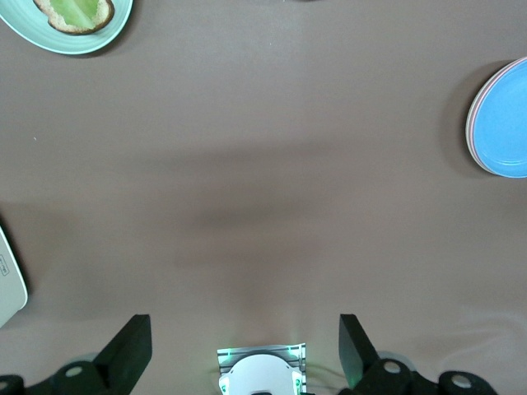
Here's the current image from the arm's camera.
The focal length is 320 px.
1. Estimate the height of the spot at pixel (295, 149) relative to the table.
Around 0.000 m
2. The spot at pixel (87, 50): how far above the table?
Around 0.016 m
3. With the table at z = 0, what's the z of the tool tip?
Around 0.402 m
